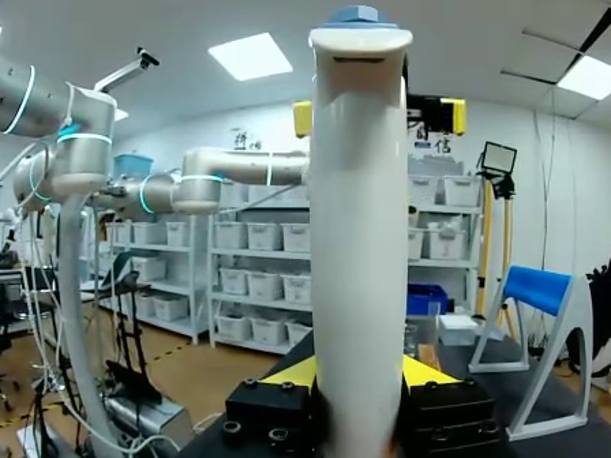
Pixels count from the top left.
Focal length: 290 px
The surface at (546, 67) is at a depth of 147 centimeters.
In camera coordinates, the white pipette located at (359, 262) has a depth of 6 centimeters.
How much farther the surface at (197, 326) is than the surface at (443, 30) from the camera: 116 centimeters.
